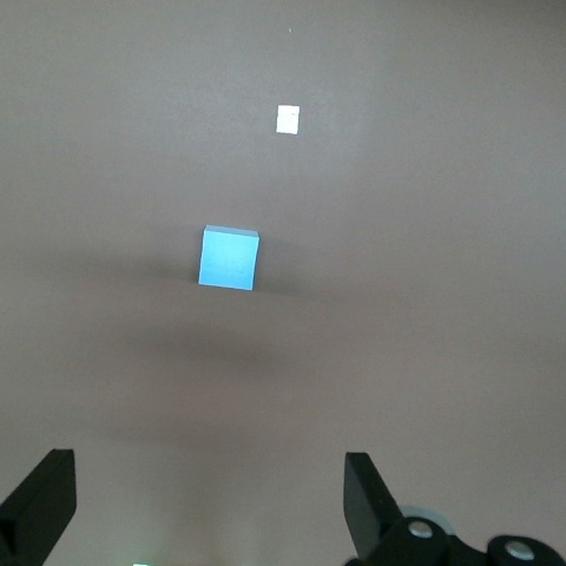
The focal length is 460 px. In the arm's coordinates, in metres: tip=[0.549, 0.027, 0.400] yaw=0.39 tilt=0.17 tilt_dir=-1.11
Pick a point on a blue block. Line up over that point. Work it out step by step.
Blue block: pixel (230, 248)
Spot straight below the gripper: (227, 258)
Offset right in the picture ≈ 0.004 m
Offset up in the picture ≈ 0.012 m
Picture right, in the arm's axes = (cos(yaw), sin(yaw)) = (cos(0.39), sin(0.39)) = (0.925, 0.380)
Picture up, in the arm's axes = (-sin(yaw), cos(yaw)) = (-0.380, 0.925)
Move = offset right · picture right + offset up · picture up = 0.004 · (0.925, 0.380) + 0.012 · (-0.380, 0.925) = (-0.001, 0.013) m
Target = tip + move = (0.549, 0.027) + (-0.001, 0.013) = (0.548, 0.040) m
Length of the move = √((-0.001)² + 0.013²) = 0.013 m
Lined up already (within 0.02 m)? 0.013 < 0.02, so yes
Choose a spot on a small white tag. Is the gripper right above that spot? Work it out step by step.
Small white tag: pixel (288, 114)
Spot straight below the gripper: (227, 258)
Offset right in the picture ≈ 0.074 m
Offset up in the picture ≈ 0.158 m
Picture right, in the arm's axes = (cos(yaw), sin(yaw)) = (cos(0.39), sin(0.39)) = (0.925, 0.380)
Picture up, in the arm's axes = (-sin(yaw), cos(yaw)) = (-0.380, 0.925)
Move = offset right · picture right + offset up · picture up = 0.074 · (0.925, 0.380) + 0.158 · (-0.380, 0.925) = (0.008, 0.174) m
Target = tip + move = (0.549, 0.027) + (0.008, 0.174) = (0.557, 0.201) m
Length of the move = √(0.008² + 0.174²) = 0.174 m
Lined up (within 0.02 m)? 0.174 ≥ 0.02, so no
